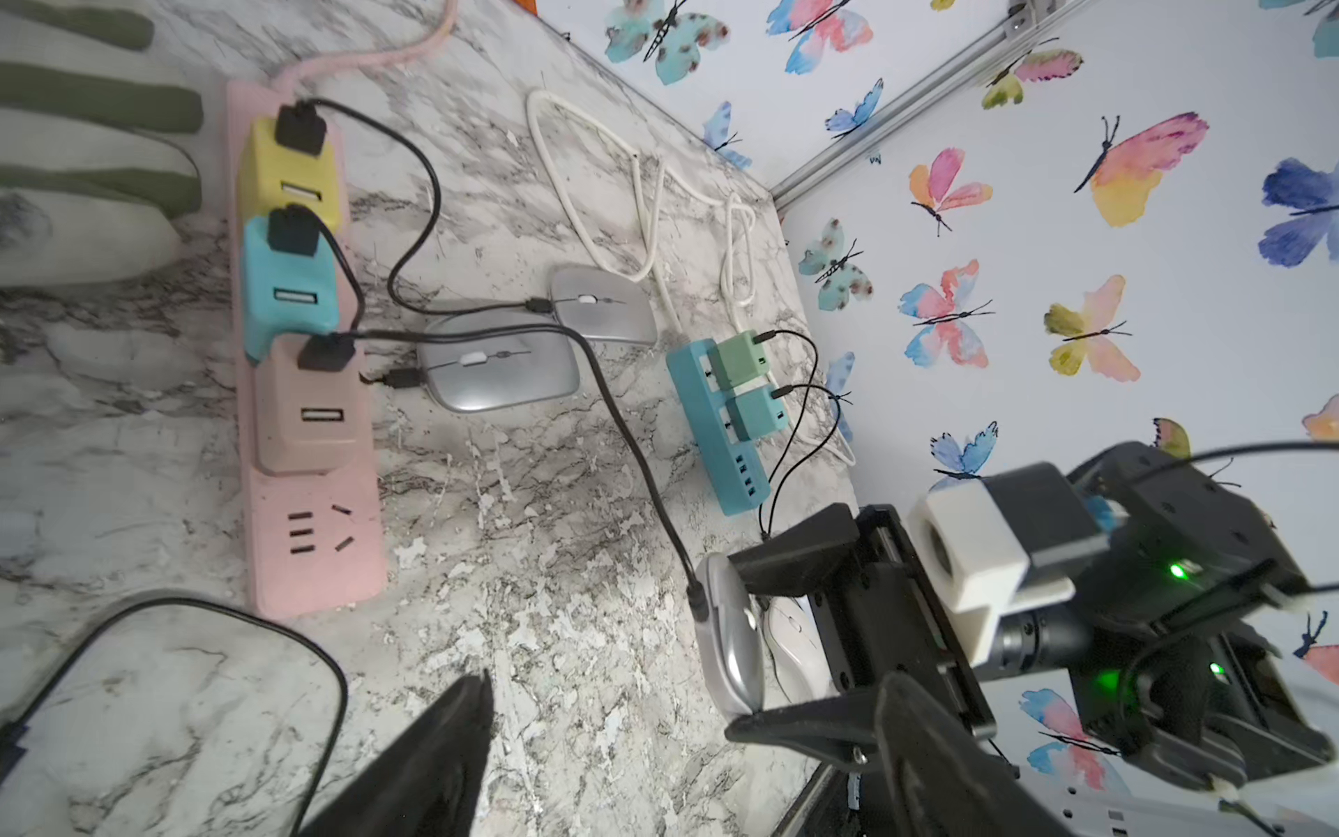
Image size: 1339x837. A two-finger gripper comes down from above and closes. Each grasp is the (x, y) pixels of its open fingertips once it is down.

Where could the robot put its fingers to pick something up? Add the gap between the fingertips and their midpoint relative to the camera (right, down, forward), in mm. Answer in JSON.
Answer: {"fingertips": [[522, 288], [536, 414]], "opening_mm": 90, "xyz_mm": [-103, -51, 331]}

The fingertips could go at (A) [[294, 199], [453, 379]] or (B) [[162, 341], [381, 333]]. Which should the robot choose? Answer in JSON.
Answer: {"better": "B", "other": "slips"}

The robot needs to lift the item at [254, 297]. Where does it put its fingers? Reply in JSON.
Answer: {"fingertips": [[202, 363], [373, 370]]}

